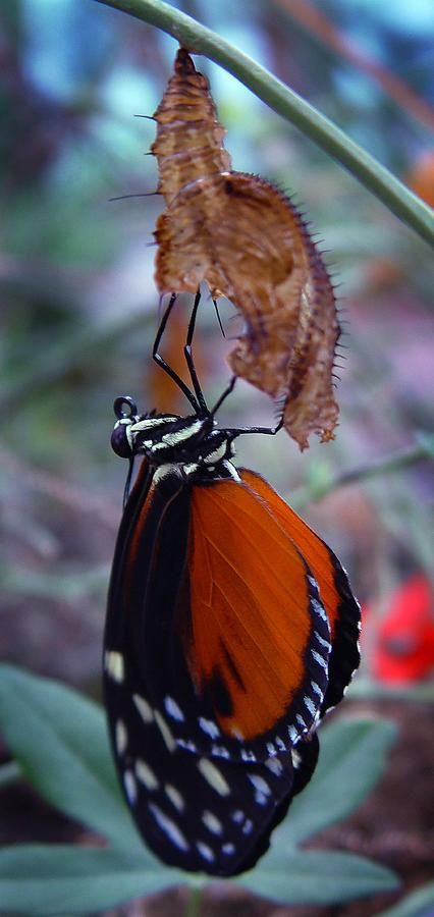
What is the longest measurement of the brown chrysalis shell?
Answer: 25 mm.
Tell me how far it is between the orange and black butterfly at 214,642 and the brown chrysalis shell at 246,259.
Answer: 33 mm.
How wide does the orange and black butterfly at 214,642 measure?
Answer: 19 mm.
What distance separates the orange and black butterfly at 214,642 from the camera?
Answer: 111 mm.
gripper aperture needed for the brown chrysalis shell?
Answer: 9 mm.
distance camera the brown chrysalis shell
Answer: 90 mm.
